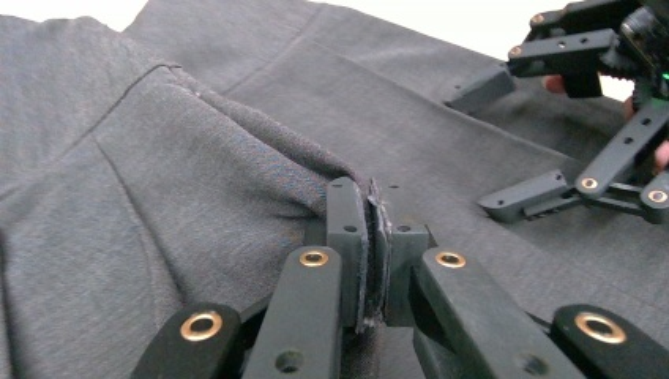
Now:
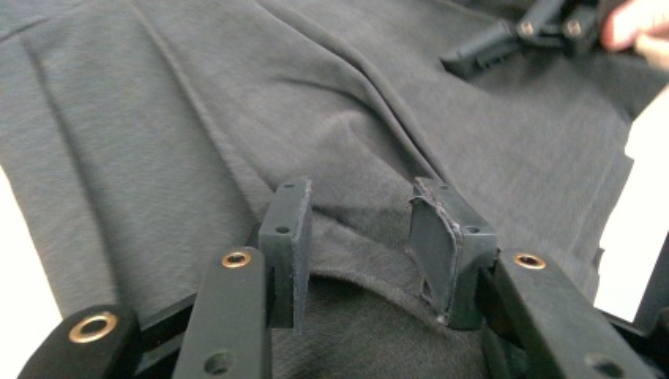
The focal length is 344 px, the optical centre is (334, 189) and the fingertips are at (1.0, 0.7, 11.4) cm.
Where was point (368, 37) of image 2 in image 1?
[391, 168]
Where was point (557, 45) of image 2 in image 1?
[633, 207]
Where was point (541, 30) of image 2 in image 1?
[610, 186]
